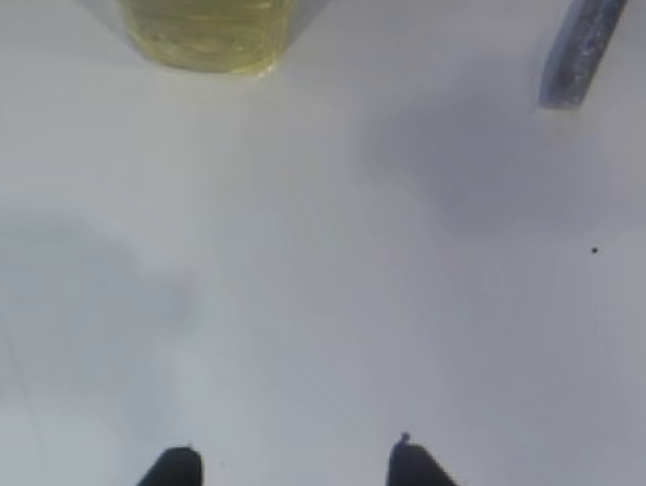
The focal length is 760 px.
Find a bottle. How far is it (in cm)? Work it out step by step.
Location: (210, 13)
Opposite edges: (124, 12), (291, 12)
Apparent size = 291 − 124 = 167 px
Actual size ≈ 5.7 cm
Distance from the camera = focal length × actual size / apparent size = 760 × 5.7 / 167 = 25.9 cm
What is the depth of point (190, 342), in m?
0.288
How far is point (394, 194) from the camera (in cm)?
29.6
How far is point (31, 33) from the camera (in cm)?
28.7
